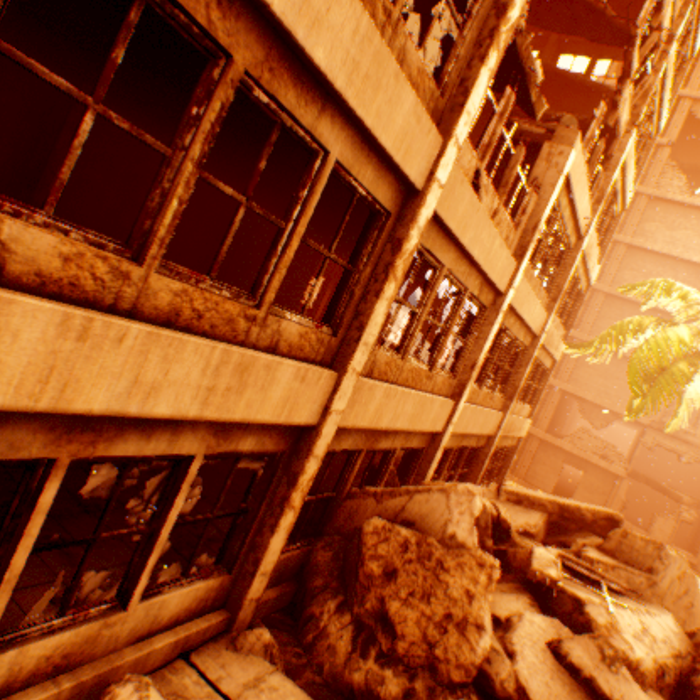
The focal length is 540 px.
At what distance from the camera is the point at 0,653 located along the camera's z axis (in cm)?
408

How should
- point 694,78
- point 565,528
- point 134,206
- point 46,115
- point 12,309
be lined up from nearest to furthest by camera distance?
point 12,309 < point 46,115 < point 134,206 < point 565,528 < point 694,78

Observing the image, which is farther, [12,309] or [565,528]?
[565,528]

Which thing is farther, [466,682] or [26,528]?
[466,682]

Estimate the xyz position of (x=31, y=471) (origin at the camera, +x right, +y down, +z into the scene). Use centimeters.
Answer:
(-217, 82, 375)

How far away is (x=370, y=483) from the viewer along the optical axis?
375 inches

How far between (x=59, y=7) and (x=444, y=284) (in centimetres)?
1073

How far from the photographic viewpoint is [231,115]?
24.6ft

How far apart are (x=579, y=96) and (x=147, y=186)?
16010 millimetres

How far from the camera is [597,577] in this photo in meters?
9.11

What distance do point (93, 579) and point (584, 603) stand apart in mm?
6639

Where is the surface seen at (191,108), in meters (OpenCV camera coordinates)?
(-1.08, -1.65, 3.60)

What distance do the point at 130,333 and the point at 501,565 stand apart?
824cm

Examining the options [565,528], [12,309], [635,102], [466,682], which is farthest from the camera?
[635,102]

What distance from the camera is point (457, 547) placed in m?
7.21

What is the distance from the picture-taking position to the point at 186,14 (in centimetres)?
323

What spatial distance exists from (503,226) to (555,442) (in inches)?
975

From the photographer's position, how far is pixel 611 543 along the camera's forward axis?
35.0ft

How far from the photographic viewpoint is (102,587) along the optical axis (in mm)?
5926

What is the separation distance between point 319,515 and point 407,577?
6.56 ft

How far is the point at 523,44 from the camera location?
745 centimetres

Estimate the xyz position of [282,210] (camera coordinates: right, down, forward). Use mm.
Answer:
(-1809, -3783, 14327)

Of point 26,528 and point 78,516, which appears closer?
point 26,528
